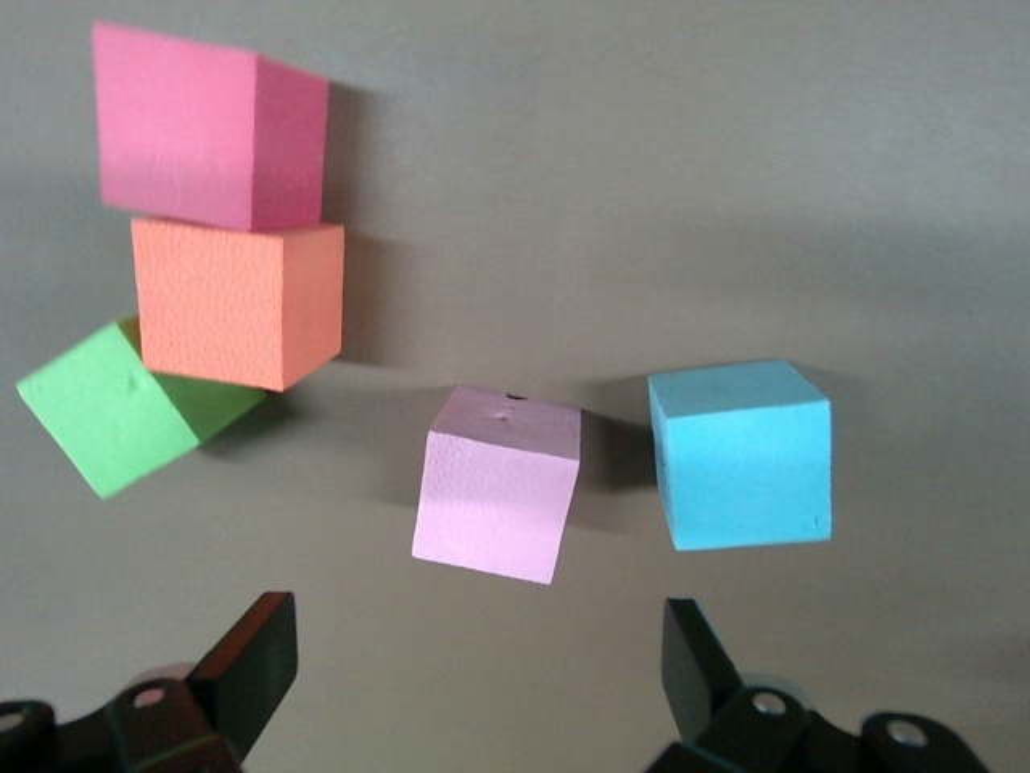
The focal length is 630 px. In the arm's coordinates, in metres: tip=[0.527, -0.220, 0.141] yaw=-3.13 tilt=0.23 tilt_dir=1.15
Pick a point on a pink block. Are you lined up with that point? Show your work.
Pink block: at (496, 483)
Where the gripper would land: (515, 485)
Error right in the image ≈ -0.007 m
Error up in the image ≈ 0.000 m
Image right, in the arm's axes = (cos(yaw), sin(yaw)) = (cos(-3.13), sin(-3.13)) = (-1.000, -0.012)
Image up, in the arm's axes = (-sin(yaw), cos(yaw)) = (0.012, -1.000)
Move = error right × image right + error up × image up = -0.007 × (-1.000, -0.012) + 0.000 × (0.012, -1.000) = (0.007, 0.000) m
Goal = tip + move = (0.527, -0.220) + (0.007, 0.000) = (0.534, -0.220) m
Length of the move = √(0.007² + 0.000²) = 0.007 m
Lined up (within 0.02 m)? 0.007 < 0.02, so yes
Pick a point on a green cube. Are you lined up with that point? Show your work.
Green cube: at (113, 405)
Where the gripper would land: (515, 485)
Error right in the image ≈ -0.168 m
Error up in the image ≈ 0.030 m
Image right, in the arm's axes = (cos(yaw), sin(yaw)) = (cos(-3.13), sin(-3.13)) = (-1.000, -0.012)
Image up, in the arm's axes = (-sin(yaw), cos(yaw)) = (0.012, -1.000)
Move = error right × image right + error up × image up = -0.168 × (-1.000, -0.012) + 0.030 × (0.012, -1.000) = (0.168, -0.028) m
Goal = tip + move = (0.527, -0.220) + (0.168, -0.028) = (0.695, -0.248) m
Length of the move = √(0.168² + (-0.028)²) = 0.170 m
Lined up (within 0.02 m)? 0.170 ≥ 0.02, so no
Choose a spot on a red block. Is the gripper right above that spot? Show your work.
Red block: at (206, 124)
Where the gripper would land: (515, 485)
Error right in the image ≈ -0.105 m
Error up in the image ≈ 0.136 m
Image right, in the arm's axes = (cos(yaw), sin(yaw)) = (cos(-3.13), sin(-3.13)) = (-1.000, -0.012)
Image up, in the arm's axes = (-sin(yaw), cos(yaw)) = (0.012, -1.000)
Move = error right × image right + error up × image up = -0.105 × (-1.000, -0.012) + 0.136 × (0.012, -1.000) = (0.107, -0.135) m
Goal = tip + move = (0.527, -0.220) + (0.107, -0.135) = (0.634, -0.355) m
Length of the move = √(0.107² + (-0.135)²) = 0.172 m
Lined up (within 0.02 m)? 0.172 ≥ 0.02, so no
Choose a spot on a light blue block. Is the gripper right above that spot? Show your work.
Light blue block: at (742, 453)
Where the gripper would land: (515, 485)
Error right in the image ≈ 0.088 m
Error up in the image ≈ 0.014 m
Image right, in the arm's axes = (cos(yaw), sin(yaw)) = (cos(-3.13), sin(-3.13)) = (-1.000, -0.012)
Image up, in the arm's axes = (-sin(yaw), cos(yaw)) = (0.012, -1.000)
Move = error right × image right + error up × image up = 0.088 × (-1.000, -0.012) + 0.014 × (0.012, -1.000) = (-0.088, -0.015) m
Goal = tip + move = (0.527, -0.220) + (-0.088, -0.015) = (0.439, -0.235) m
Length of the move = √((-0.088)² + (-0.015)²) = 0.089 m
Lined up (within 0.02 m)? 0.089 ≥ 0.02, so no
